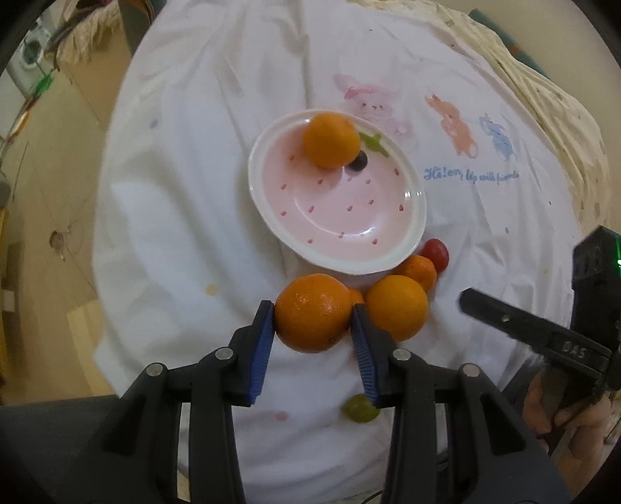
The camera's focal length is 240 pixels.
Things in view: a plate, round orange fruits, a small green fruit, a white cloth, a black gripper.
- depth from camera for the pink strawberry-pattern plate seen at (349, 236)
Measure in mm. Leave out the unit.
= 244
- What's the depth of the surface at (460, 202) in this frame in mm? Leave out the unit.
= 282
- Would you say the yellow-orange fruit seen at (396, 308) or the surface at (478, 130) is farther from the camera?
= surface at (478, 130)
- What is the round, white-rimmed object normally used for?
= Serving or holding food
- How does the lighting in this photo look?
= Dim and slightly hazy
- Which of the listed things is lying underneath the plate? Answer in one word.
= Cloth
